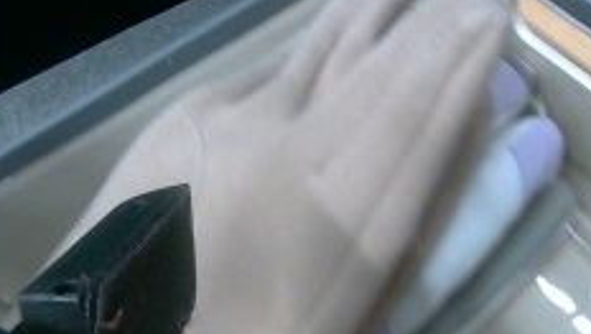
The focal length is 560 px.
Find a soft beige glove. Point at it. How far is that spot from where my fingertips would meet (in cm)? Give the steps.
Where the fingertips would meet: at (386, 228), depth ≈ 11.2 cm
Soft beige glove: at (312, 149), depth ≈ 15.7 cm
Ahead = object depth - fingertip depth = 15.7 - 11.2 = 4.5 cm
Right of the fingertips ≈ -1.8 cm
Down from the fingertips ≈ -2.0 cm
Total distance = √(ahead² + right² + down²) = √(4.5² + (-1.8)² + (-2.0)²) = 5.2 cm
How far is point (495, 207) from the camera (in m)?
0.181
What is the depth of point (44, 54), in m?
1.262
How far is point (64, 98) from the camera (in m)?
1.259
